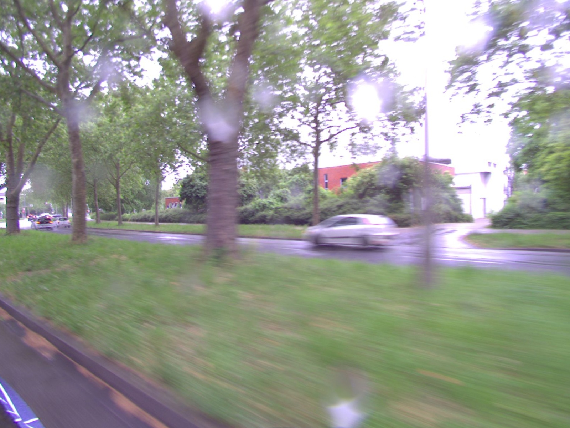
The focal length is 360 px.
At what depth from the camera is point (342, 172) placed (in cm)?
4141

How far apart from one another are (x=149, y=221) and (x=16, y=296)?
165ft

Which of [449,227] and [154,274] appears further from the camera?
[449,227]

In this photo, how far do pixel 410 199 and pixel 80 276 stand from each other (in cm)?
2121

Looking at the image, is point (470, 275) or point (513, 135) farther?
point (513, 135)

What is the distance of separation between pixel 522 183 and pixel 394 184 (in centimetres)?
3861

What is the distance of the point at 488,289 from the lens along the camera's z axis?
6373 millimetres

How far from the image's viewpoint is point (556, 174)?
21.1 m

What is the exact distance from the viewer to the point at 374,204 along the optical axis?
3274 centimetres

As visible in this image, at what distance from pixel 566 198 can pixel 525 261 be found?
9.59 metres

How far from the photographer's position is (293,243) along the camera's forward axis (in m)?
21.0

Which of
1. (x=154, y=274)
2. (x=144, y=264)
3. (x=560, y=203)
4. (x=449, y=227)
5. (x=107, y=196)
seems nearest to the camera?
(x=154, y=274)

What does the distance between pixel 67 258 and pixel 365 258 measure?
10.7 metres

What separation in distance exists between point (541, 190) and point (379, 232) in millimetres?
18604

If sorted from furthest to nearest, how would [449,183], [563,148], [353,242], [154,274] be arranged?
[449,183] > [563,148] > [353,242] > [154,274]

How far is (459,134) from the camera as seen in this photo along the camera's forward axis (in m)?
18.0

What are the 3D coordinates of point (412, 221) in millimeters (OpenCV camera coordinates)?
(8787, 520, 24493)

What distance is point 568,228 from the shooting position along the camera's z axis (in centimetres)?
1848

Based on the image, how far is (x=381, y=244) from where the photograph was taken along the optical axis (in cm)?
1423

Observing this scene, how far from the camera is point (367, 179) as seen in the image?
30.2m

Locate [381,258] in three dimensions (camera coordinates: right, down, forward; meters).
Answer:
(3.83, 1.72, 14.18)

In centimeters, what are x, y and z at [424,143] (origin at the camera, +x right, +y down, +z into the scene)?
(184, -90, 471)

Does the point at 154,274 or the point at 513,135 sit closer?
the point at 154,274
